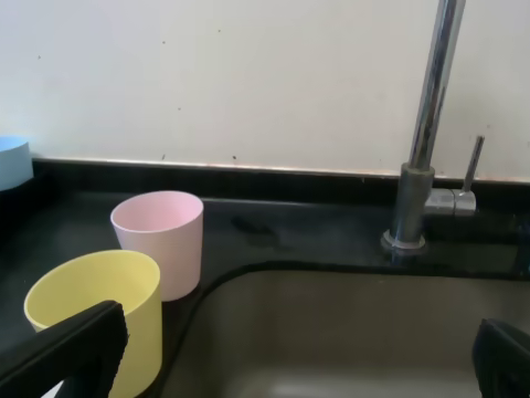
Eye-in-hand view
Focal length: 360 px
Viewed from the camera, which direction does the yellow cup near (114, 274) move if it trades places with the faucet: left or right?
right
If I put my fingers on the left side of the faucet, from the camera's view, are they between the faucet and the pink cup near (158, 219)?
yes
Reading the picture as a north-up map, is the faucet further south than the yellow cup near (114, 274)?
no
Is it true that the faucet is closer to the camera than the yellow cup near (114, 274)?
no
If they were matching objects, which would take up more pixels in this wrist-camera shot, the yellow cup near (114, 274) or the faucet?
the yellow cup
